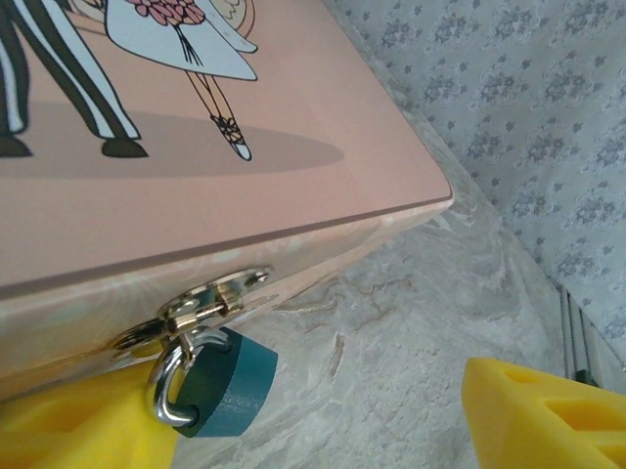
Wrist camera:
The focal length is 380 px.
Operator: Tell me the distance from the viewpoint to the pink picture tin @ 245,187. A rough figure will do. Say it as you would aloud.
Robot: Seven centimetres
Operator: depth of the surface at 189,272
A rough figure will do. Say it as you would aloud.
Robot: Six centimetres
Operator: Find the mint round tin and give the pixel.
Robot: Not in this picture
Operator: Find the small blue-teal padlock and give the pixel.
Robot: 220,386
